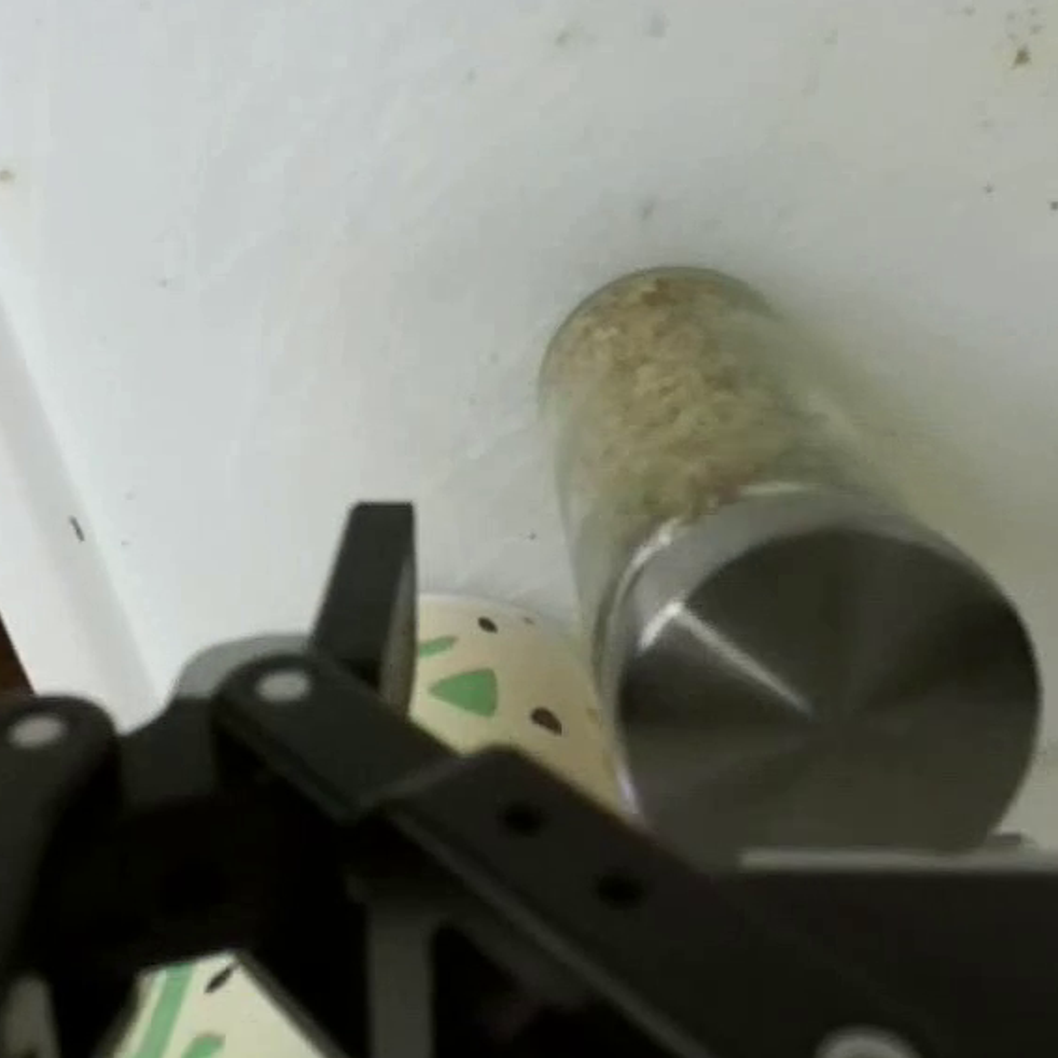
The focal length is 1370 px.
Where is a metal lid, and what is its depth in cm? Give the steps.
Pixel: (820, 678)
Edges: (606, 685), (1032, 659)
Size in pixels = sqrt((1032 - 606)^2 + (685 - 659)^2) = 427 px
Actual size ≈ 4.4 cm
Depth = focal length * actual size / size in pixels = 1370 * 4.4 / 427 = 14.1 cm
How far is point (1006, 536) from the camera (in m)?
0.248
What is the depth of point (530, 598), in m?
0.246
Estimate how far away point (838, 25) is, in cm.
20.5
